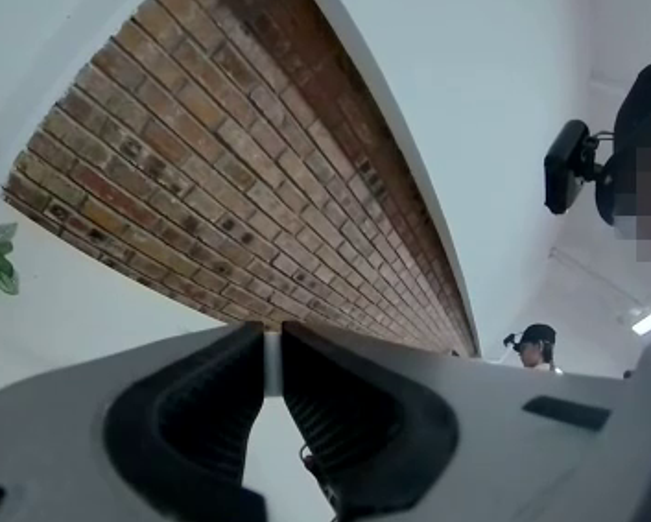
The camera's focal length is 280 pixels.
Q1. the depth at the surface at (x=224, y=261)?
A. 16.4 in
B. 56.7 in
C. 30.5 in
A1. C.

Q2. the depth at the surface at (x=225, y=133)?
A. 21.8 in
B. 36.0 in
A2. A.

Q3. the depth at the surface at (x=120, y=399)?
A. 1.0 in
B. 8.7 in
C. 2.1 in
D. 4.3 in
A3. C.

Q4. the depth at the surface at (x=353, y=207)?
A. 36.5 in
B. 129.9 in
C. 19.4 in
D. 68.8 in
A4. A.

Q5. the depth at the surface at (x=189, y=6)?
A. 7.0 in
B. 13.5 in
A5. B.

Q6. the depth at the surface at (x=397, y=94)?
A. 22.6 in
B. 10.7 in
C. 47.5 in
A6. A.

